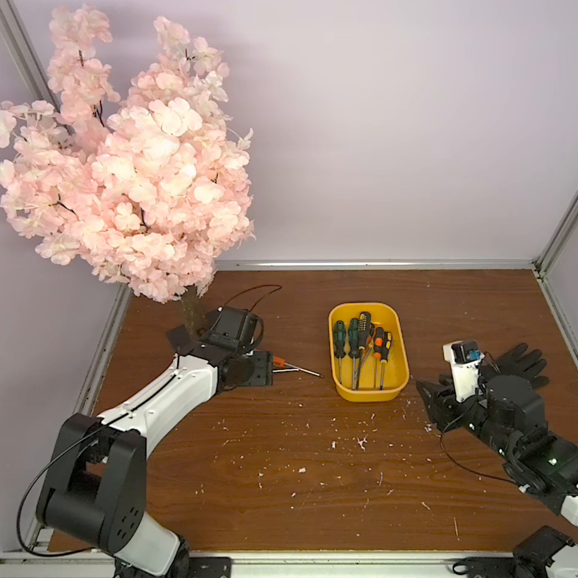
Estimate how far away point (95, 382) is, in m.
1.04
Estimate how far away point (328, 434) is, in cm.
92.0
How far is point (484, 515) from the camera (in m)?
0.82
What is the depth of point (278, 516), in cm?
82.7
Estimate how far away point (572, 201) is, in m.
1.08
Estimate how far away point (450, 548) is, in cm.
78.2
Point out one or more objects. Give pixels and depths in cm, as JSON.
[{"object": "black yellow grip screwdriver", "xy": [387, 337], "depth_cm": 104.1}, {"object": "yellow plastic storage box", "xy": [390, 380], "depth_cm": 99.5}, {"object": "pink artificial blossom tree", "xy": [143, 186], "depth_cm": 59.1}]
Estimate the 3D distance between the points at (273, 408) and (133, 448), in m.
0.53
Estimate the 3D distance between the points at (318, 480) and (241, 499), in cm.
15.2
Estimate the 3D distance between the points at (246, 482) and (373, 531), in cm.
25.6
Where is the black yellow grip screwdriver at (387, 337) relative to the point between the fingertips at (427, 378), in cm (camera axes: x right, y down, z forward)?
-2.6, -5.4, 25.5
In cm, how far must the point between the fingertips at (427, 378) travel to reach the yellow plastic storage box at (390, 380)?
21.5
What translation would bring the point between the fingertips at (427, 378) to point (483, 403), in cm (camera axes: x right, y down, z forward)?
5.5, 1.8, -11.5
